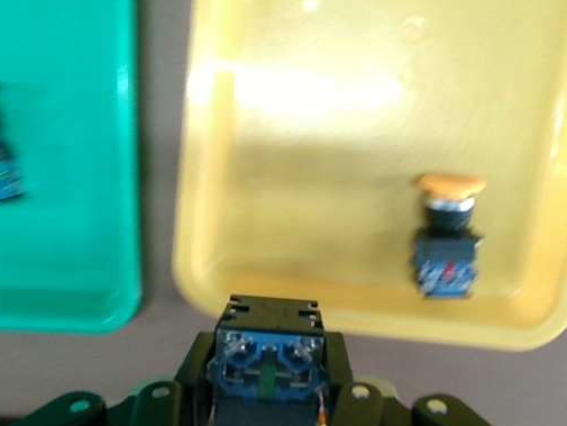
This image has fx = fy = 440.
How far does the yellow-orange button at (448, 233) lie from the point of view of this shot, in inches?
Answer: 10.8 inches
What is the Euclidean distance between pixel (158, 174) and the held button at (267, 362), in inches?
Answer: 7.6 inches
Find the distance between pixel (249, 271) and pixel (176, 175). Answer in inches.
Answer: 3.3 inches
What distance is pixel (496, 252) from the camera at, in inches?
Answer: 11.8 inches
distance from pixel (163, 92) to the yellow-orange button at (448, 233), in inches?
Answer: 8.1 inches
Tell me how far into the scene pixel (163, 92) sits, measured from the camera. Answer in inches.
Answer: 11.2 inches
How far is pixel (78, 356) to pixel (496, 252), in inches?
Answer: 12.3 inches
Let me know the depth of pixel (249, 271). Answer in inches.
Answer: 12.1 inches
